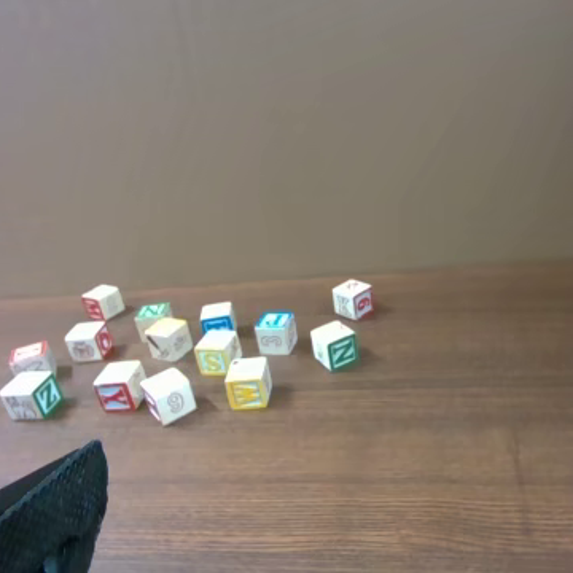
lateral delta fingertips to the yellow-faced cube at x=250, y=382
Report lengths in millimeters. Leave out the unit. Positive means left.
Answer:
85
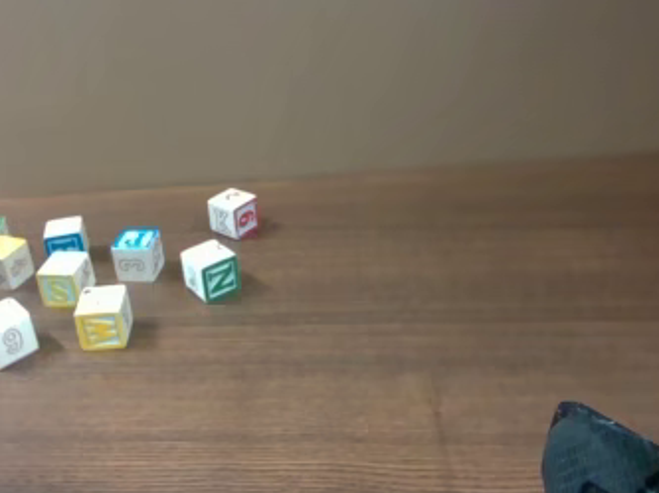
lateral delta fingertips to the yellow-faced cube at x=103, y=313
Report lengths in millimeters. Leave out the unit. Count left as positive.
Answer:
85
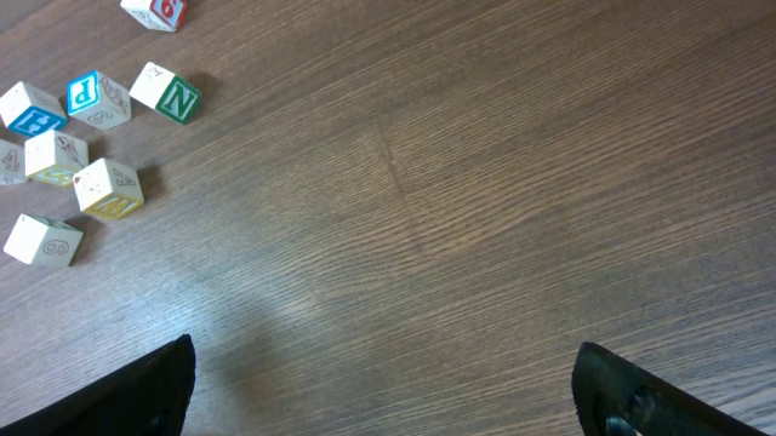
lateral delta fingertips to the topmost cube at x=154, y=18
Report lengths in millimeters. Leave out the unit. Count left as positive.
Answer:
191
